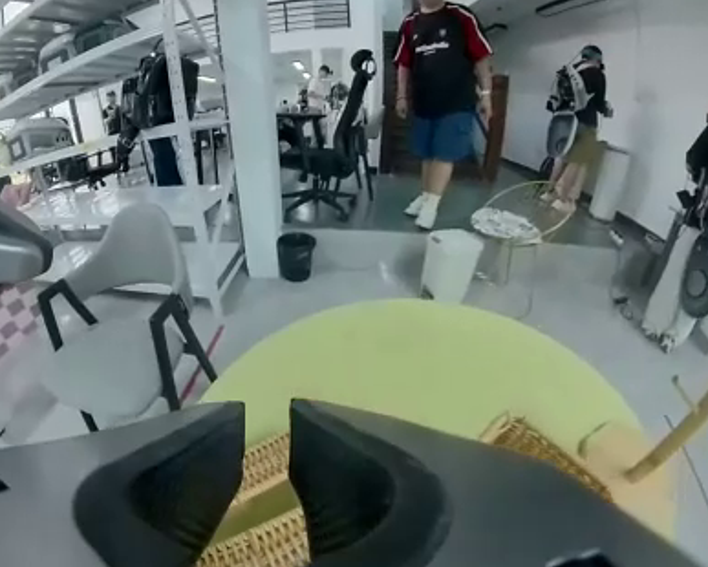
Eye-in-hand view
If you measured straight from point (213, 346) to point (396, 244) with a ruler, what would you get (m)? 1.33 meters.
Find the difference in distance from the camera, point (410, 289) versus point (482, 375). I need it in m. 1.48 meters.
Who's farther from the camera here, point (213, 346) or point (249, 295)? Point (249, 295).
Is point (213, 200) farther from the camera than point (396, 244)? No.
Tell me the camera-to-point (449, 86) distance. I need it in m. 1.51 meters.
